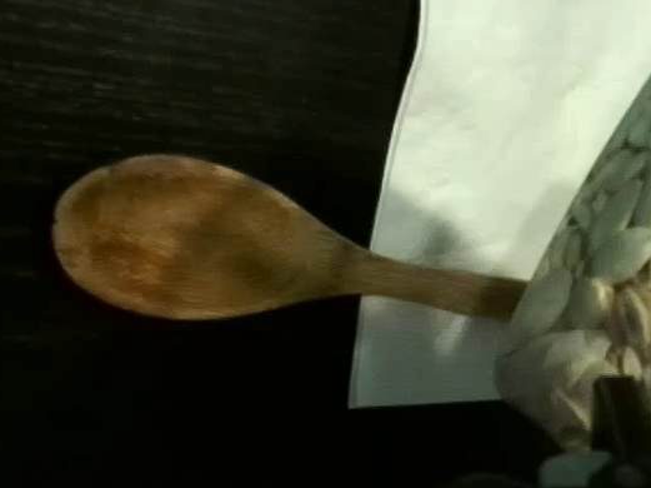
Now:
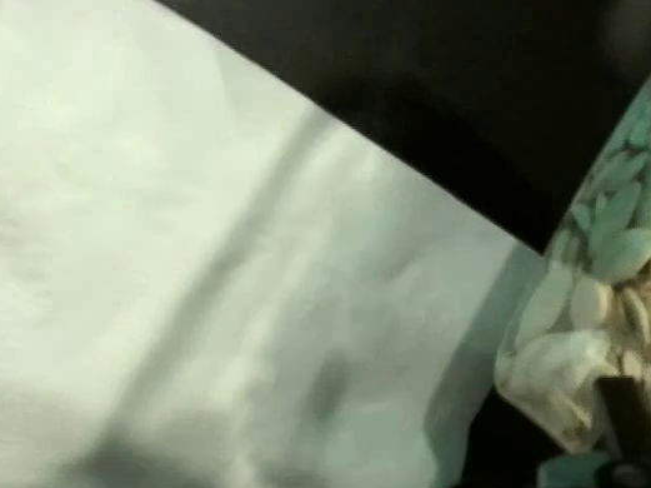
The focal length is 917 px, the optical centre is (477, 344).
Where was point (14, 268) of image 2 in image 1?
[459, 125]
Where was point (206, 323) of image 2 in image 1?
[558, 134]
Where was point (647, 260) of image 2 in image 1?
moved
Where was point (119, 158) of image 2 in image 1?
[501, 40]
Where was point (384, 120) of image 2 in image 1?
out of view
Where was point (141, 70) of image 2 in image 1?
out of view
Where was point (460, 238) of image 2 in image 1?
out of view
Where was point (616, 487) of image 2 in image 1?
on the gripper
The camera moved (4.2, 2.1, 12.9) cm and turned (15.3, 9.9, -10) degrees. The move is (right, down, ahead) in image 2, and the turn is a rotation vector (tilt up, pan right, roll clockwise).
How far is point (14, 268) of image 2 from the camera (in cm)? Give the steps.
Same point in image 1: (459, 125)
Lens distortion: small
With the camera's turn undone = (459, 125) rotated by (-15.3, -9.9, 10) degrees = (318, 358)
Shift in x = 318 - 14 = 304 px
Pixels from centre = 318 - 477 = -159 px
Depth = (focal length * move right - pixels from centre * move ahead) / shift = (917 * 4.2 - (-159) * 12.9) / 304 = (3851.4 - (-2051.1)) / 304 = 5902.5 / 304 = 19.4 cm
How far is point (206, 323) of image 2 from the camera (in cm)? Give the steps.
Same point in image 1: (558, 134)
Lens distortion: small
With the camera's turn undone = (558, 134) rotated by (-15.3, -9.9, 10) degrees = (412, 385)
Shift in x = 412 - 206 = 206 px
Pixels from centre = 412 - 477 = -65 px
Depth = (focal length * move right - pixels from centre * move ahead) / shift = (917 * 4.2 - (-65) * 12.9) / 206 = (3851.4 - (-838.5)) / 206 = 4689.9 / 206 = 22.8 cm
